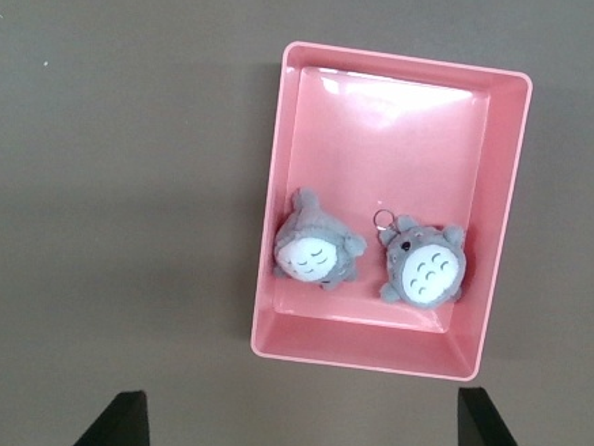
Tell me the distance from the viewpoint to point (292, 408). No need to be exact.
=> About 678mm.
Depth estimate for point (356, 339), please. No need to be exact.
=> That's 607mm.
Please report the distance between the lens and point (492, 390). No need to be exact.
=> Close to 653mm.
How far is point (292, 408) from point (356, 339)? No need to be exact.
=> I'd say 144mm.
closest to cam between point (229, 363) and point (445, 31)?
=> Point (445, 31), it seems.
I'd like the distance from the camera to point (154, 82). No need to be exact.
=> 607mm.
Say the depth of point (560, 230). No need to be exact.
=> About 604mm.
